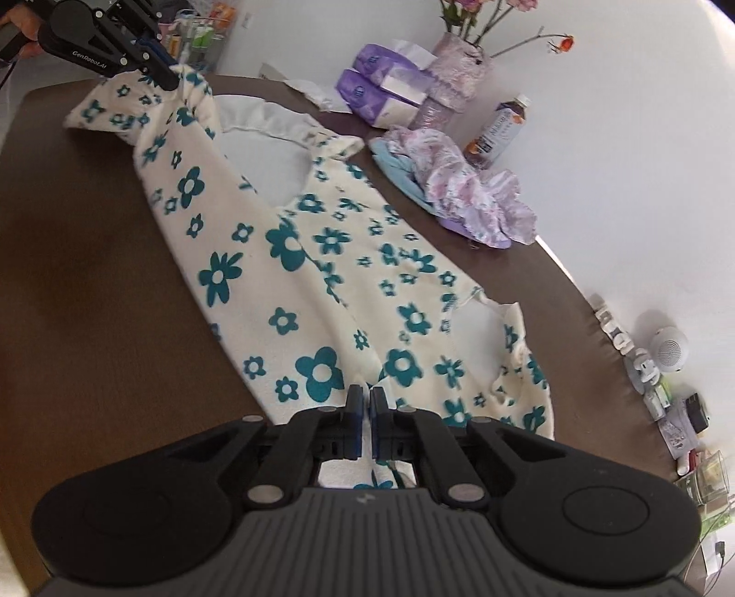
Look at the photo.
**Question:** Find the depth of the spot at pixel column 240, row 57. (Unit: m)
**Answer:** 1.225 metres

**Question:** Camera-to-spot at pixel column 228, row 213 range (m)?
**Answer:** 0.192 metres

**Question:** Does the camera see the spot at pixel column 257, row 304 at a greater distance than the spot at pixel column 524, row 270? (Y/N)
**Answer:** N

